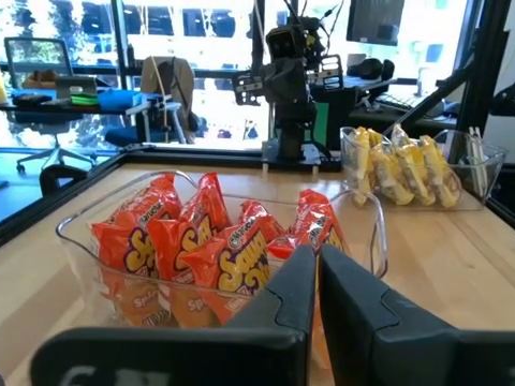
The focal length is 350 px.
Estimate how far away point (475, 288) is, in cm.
39.8
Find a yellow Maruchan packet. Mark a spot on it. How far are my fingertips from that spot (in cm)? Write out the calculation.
Where the fingertips would meet: pixel (313, 257), depth ≈ 11.0 cm
Yellow Maruchan packet: pixel (445, 183), depth ≈ 58.5 cm
Ahead = object depth − fingertip depth = 58.5 − 11.0 = 47.5 cm
Right of the fingertips ≈ 26.9 cm
Down from the fingertips ≈ -4.1 cm
Straight-line distance = √(ahead² + right² + down²) = √(47.5² + 26.9² + (-4.1)²) = 54.7 cm
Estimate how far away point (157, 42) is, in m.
3.283
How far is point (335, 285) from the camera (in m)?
0.080
